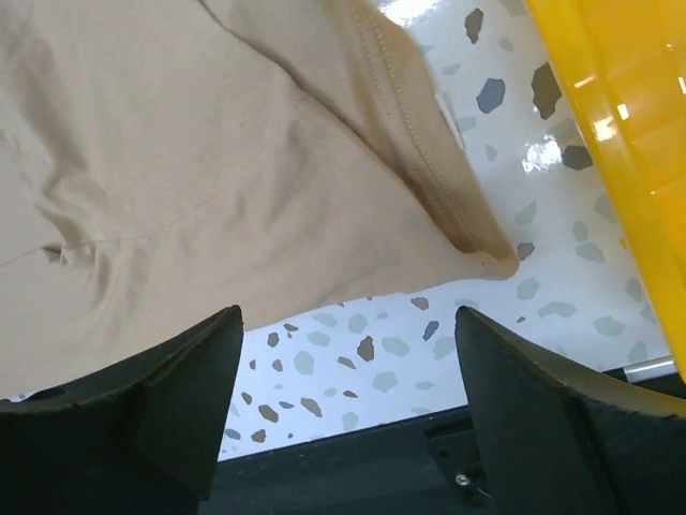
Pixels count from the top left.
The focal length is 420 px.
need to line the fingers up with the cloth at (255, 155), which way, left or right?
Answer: Confirmed: left.
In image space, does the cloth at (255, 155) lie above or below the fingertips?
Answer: In the frame, the cloth at (255, 155) is above the fingertips.
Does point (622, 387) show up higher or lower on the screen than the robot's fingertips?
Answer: Point (622, 387) is lower in the photo.
